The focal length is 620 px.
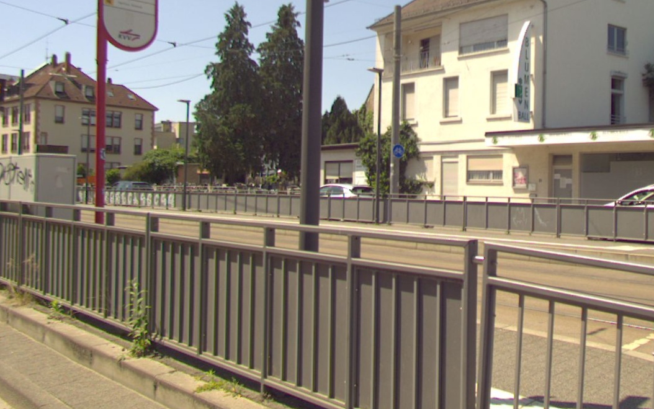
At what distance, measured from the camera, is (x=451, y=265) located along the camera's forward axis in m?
11.3

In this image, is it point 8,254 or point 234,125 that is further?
point 234,125

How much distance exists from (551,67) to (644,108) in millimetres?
7212

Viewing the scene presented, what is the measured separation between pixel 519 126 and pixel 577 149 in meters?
3.10

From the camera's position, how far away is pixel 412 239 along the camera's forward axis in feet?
46.1

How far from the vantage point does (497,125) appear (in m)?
28.2

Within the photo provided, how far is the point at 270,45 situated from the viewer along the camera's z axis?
2179 inches

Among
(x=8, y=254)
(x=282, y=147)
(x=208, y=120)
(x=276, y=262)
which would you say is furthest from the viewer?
(x=282, y=147)

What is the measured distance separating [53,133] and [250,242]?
238ft

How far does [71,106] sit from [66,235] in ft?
274

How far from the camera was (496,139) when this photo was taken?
2576 centimetres

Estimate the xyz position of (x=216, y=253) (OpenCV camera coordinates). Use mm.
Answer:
(-2324, 1014, 13929)

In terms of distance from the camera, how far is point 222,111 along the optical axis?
170 feet

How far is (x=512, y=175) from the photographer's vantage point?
27.6m

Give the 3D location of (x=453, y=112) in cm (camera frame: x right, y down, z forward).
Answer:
(637, -450, 3059)

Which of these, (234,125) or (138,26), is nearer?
(138,26)

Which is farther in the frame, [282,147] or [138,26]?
[282,147]

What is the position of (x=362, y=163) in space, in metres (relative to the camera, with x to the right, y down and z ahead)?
(2.02, -2.24, 34.86)

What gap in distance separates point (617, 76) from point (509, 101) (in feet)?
20.1

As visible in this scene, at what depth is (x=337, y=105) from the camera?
5344cm

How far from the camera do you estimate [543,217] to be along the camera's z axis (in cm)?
1442

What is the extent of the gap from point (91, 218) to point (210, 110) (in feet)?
155

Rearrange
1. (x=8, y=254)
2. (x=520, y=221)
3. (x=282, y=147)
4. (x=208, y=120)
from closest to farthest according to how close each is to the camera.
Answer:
(x=8, y=254) → (x=520, y=221) → (x=208, y=120) → (x=282, y=147)
